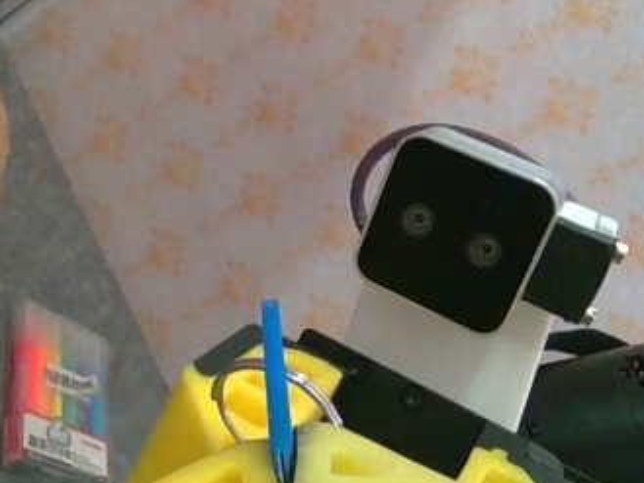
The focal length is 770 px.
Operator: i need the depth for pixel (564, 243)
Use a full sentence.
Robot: The image puts pixel (564, 243) at a depth of 18.8 centimetres.
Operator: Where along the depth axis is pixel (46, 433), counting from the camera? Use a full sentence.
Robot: Along the camera's viewing axis, pixel (46, 433) is 57.1 centimetres out.
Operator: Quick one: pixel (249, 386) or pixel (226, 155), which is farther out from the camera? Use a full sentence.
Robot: Of pixel (226, 155) and pixel (249, 386), the one with the larger depth is pixel (226, 155).
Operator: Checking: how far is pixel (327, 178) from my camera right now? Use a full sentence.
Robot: Along the camera's viewing axis, pixel (327, 178) is 77.4 centimetres out.
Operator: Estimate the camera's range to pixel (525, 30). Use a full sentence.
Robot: The z-distance from the camera to pixel (525, 30) is 71.2 centimetres.
